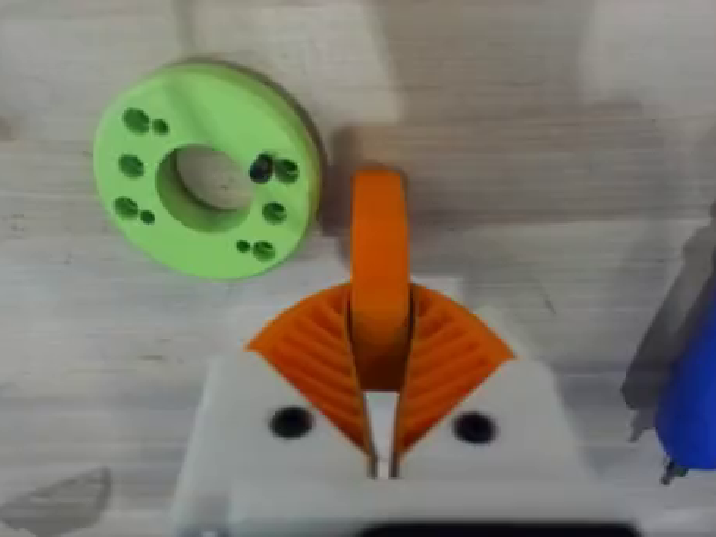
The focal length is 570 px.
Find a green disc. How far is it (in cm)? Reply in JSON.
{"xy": [203, 104], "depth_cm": 20.6}
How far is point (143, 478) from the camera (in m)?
0.361
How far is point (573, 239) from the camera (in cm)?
25.1
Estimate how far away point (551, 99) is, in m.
0.219
